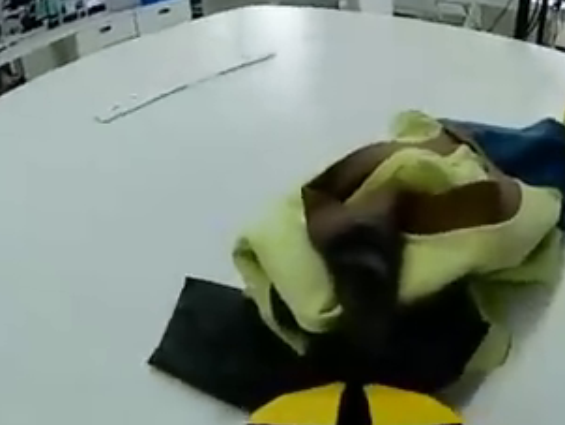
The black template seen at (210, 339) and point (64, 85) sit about 72.7 centimeters from each other.
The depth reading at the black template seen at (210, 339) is 17.7 centimeters.
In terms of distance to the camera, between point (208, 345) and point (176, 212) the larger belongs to point (176, 212).
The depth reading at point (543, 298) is 17.4 centimeters.
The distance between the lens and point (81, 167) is 36.4 centimeters.
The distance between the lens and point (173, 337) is 18.3 centimeters.
